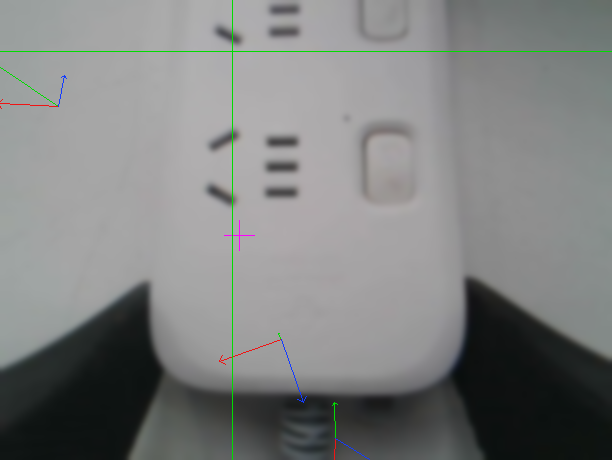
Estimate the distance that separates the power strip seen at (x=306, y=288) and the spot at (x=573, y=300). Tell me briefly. About 76 millimeters.
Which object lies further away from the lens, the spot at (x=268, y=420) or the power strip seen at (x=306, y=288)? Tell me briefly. Probably the spot at (x=268, y=420).
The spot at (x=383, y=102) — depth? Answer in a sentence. The depth is 114 millimeters.
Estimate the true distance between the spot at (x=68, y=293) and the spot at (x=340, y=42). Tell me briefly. About 103 millimeters.
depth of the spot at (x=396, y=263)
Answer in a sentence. Its depth is about 104 millimeters.
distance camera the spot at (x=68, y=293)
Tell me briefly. Roughly 138 millimeters.
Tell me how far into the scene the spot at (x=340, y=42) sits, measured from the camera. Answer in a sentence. It's roughly 118 millimeters from the lens.
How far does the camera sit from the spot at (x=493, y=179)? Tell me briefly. About 137 millimeters.
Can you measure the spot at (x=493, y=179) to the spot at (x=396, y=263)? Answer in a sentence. I get 52 millimeters.
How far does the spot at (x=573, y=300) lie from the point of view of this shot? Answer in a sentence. The camera is 128 millimeters from the spot at (x=573, y=300).
